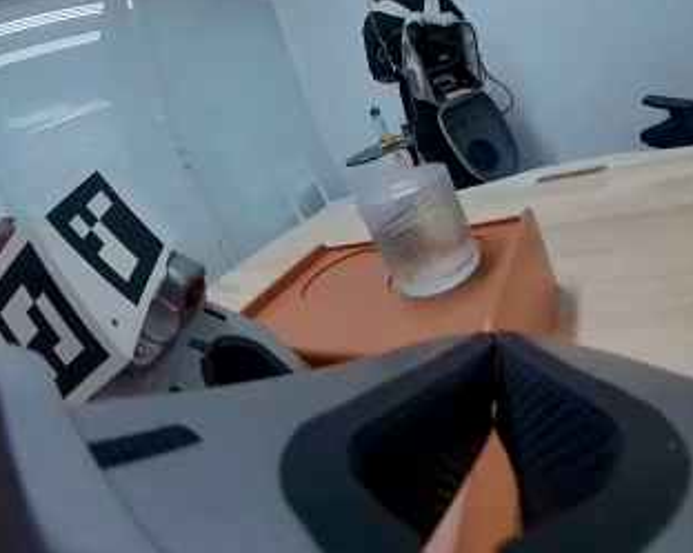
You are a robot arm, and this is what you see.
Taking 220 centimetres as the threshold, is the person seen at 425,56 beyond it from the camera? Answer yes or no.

No

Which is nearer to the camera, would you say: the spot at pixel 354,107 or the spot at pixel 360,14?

The spot at pixel 360,14

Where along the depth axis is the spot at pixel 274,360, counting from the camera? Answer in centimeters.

23 centimetres

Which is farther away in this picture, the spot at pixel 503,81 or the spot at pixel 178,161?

The spot at pixel 178,161

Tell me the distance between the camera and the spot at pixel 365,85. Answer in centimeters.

222 centimetres

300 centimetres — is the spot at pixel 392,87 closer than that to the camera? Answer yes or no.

Yes

